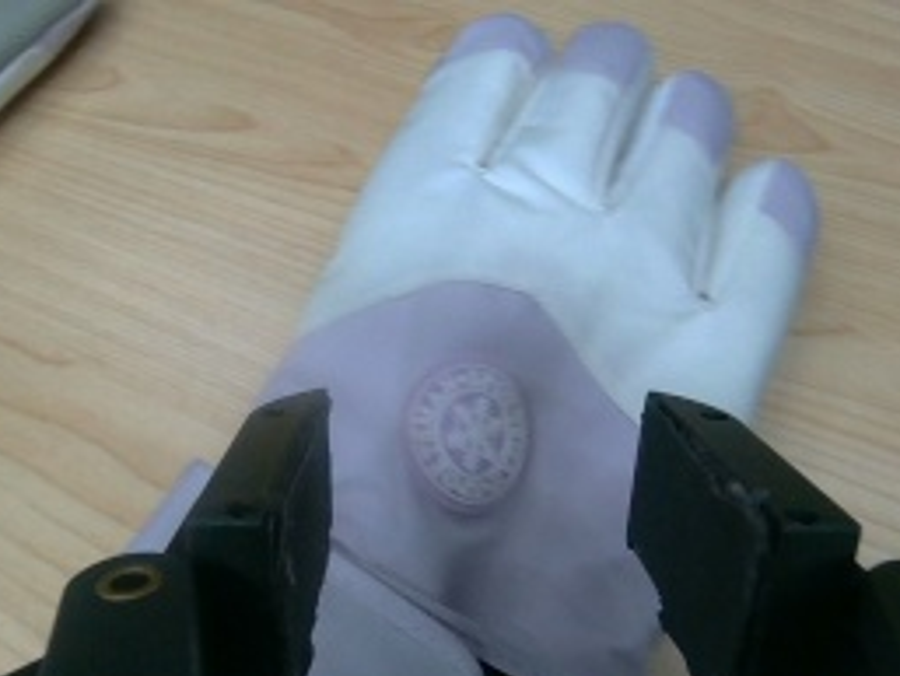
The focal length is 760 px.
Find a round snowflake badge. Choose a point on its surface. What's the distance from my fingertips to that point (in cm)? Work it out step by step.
Where the fingertips would meet: pixel (468, 464), depth ≈ 11.2 cm
Round snowflake badge: pixel (467, 432), depth ≈ 13.8 cm
Ahead = object depth - fingertip depth = 13.8 - 11.2 = 2.6 cm
Right of the fingertips ≈ 0.2 cm
Down from the fingertips ≈ -0.4 cm
Distance = sqrt(ahead^2 + right^2 + down^2) = sqrt(2.6^2 + 0.2^2 + (-0.4)^2) = 2.6 cm
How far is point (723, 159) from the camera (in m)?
0.19
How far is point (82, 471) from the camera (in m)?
0.19
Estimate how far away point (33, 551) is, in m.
0.18
